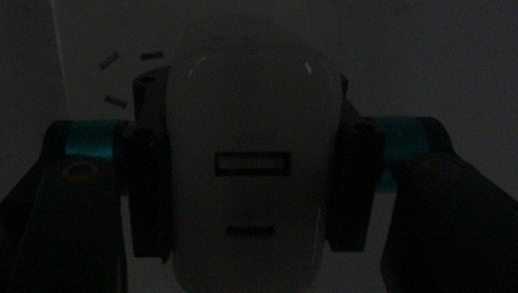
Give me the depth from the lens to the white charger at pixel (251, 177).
8.2 cm
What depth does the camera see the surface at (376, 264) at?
19.3 cm
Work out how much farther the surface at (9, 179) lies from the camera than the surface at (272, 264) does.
6.8 cm
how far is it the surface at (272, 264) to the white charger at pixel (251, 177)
2.1 cm
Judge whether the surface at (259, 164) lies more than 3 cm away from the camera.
yes
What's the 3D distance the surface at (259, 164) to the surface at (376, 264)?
13.0 cm
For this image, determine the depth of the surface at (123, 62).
13.8 cm
